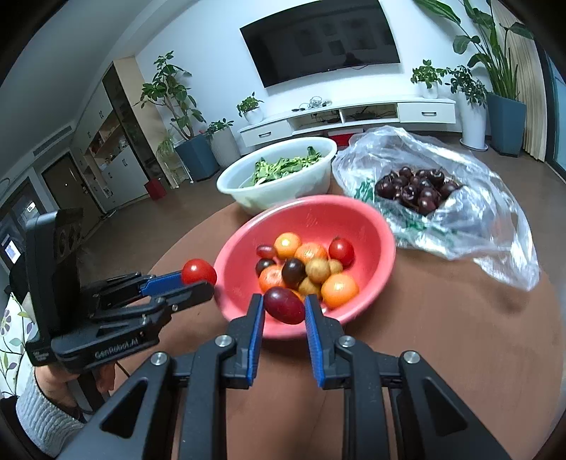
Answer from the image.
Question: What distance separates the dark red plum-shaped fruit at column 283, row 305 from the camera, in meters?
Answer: 0.116

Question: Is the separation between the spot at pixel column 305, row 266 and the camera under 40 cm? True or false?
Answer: True

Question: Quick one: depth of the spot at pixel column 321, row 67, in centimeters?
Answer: 150.0

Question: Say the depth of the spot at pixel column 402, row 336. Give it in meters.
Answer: 0.171

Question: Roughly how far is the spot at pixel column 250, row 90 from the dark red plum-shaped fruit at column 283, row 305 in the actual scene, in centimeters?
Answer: 242.4

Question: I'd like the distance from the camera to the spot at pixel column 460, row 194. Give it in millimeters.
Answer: 197

